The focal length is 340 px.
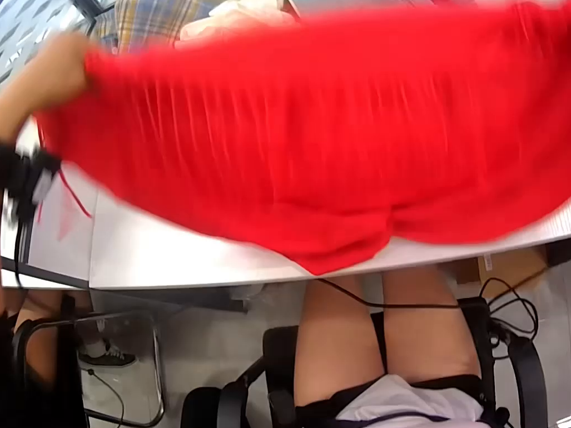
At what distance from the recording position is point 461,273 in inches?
33.38

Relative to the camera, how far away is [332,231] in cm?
36.5

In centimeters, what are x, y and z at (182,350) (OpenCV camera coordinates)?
(-37.7, 49.5, 113.1)

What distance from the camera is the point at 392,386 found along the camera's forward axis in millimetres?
440

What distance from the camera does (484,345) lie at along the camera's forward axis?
53.4cm

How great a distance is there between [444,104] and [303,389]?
0.50 m

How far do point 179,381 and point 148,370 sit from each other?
12.9cm

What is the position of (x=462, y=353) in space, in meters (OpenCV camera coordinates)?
(0.290, 0.234, 0.479)

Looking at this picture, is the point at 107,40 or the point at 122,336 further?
the point at 122,336

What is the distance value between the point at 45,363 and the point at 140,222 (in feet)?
1.89

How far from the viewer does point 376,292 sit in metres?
0.62

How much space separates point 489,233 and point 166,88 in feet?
1.19

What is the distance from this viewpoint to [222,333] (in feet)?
3.69

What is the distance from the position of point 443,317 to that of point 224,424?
15.57 inches

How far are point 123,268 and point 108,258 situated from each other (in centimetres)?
3.6

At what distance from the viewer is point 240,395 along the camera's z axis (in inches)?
18.96

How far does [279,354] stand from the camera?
2.035 ft

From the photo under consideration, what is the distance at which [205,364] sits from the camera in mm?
1123

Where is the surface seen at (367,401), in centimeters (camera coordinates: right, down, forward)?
(11.4, 26.8, 42.5)
